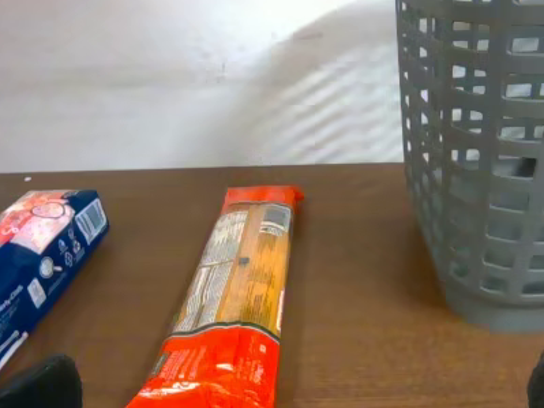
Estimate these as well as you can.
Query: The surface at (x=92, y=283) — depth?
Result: ~0.426 metres
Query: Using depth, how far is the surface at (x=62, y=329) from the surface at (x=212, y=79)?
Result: ~0.353 metres
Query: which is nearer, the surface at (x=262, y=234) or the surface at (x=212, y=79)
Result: the surface at (x=262, y=234)
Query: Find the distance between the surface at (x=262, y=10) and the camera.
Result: ~0.541 metres
